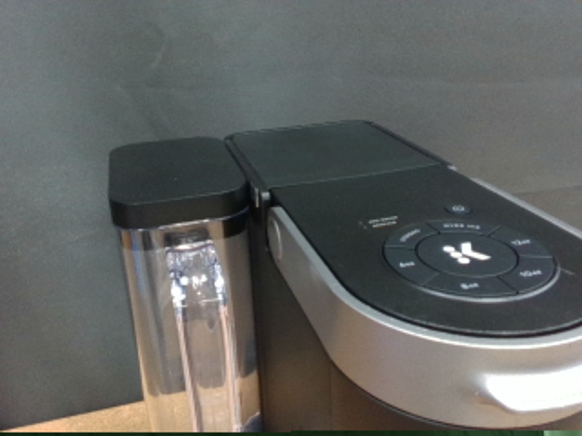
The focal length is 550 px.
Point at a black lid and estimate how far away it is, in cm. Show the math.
Pixel: (180, 180)
Endpoints: (110, 190), (241, 173)
Size in the image = sqrt((241 - 110)^2 + (190 - 173)^2) = 132 px
Physical size ≈ 7.5 cm
Depth = focal length * physical size / size in the image = 550 * 7.5 / 132 = 31.2 cm
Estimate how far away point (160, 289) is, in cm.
31.6
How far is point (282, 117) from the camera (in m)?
0.526
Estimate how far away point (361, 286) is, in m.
0.207
